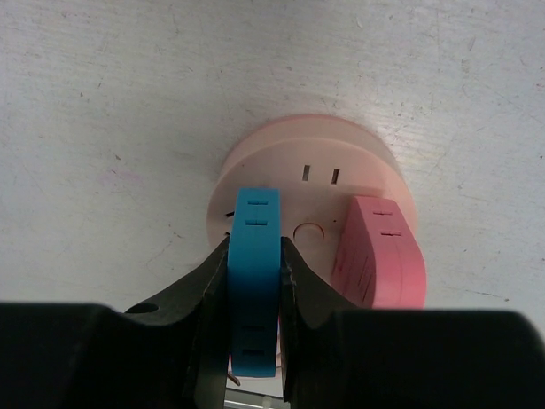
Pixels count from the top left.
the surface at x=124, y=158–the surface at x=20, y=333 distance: 167 millimeters
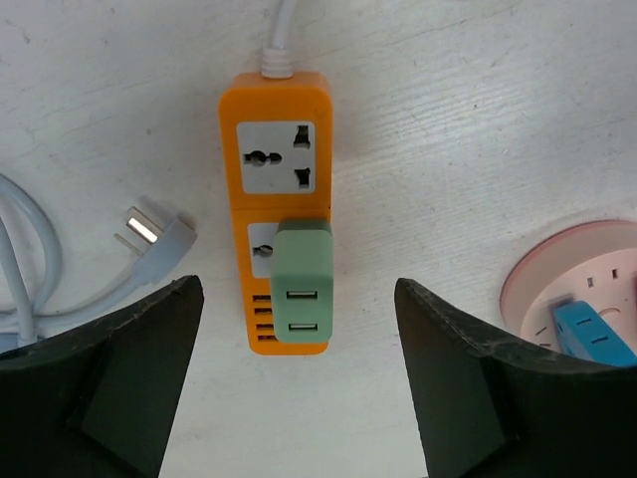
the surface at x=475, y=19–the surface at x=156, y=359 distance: 187 millimeters
